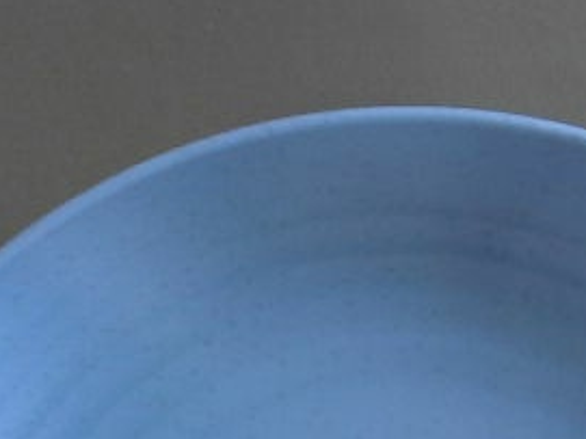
The point at (329, 165) or the point at (102, 29): which one is farther away from the camera?
the point at (102, 29)
how far away is the plate at (329, 405) from the camera in this shot
(in inches) Roughly is fine.
approx. 8 in
What depth does the camera see the point at (433, 247) at? (in inches) Roughly is fine.
approx. 7 in
Please tell me the depth of the point at (280, 338) as seen from the camera. (in inches) Roughly is fine.
approx. 8 in
